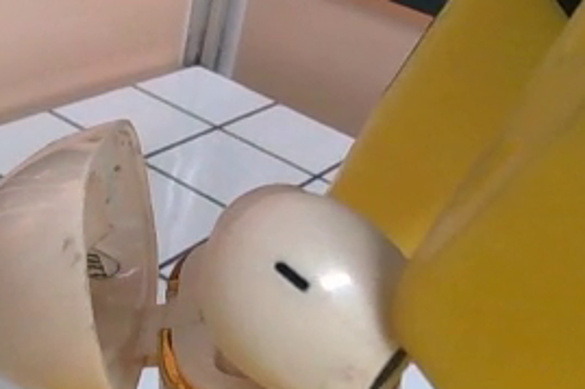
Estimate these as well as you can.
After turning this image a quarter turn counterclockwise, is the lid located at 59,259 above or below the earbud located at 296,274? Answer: below
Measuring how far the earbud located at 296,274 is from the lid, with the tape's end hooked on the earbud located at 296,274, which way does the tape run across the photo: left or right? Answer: left
